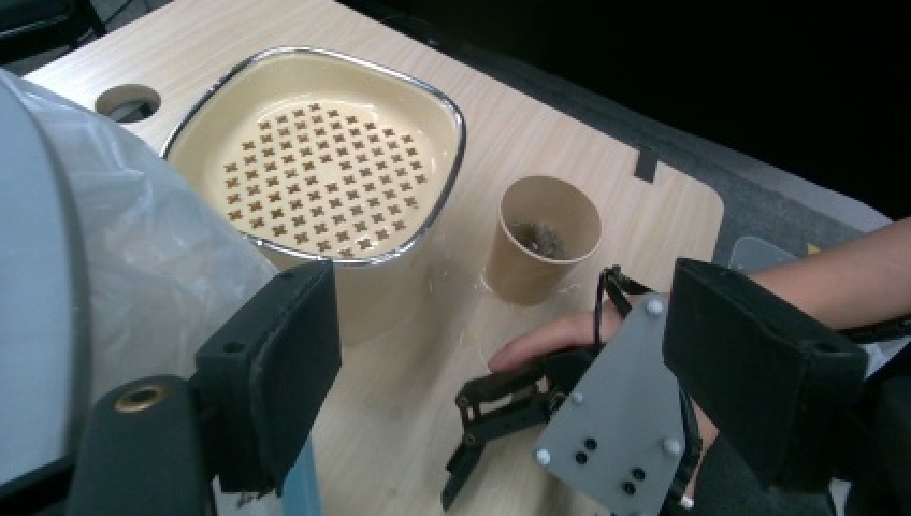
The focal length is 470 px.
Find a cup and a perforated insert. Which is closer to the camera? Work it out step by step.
Cup: pixel (548, 220), depth ≈ 35.6 cm
Perforated insert: pixel (327, 188), depth ≈ 26.7 cm
Comparison: 26.7 < 35.6
Answer: perforated insert
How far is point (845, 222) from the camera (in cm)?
145.0
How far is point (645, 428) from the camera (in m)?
0.183
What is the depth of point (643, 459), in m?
0.184
